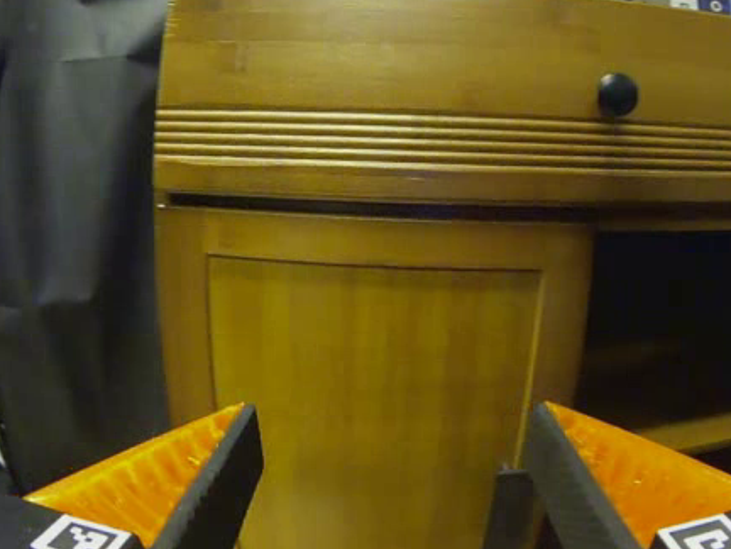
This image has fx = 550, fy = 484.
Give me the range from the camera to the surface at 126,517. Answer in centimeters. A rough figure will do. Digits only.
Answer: 9
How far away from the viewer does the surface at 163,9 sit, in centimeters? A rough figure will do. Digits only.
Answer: 61
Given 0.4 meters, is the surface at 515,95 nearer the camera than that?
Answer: yes
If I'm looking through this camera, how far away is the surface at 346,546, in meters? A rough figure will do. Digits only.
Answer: 0.39
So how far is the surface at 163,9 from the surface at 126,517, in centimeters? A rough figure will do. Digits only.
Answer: 72
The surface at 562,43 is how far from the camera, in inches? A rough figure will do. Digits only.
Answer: 11
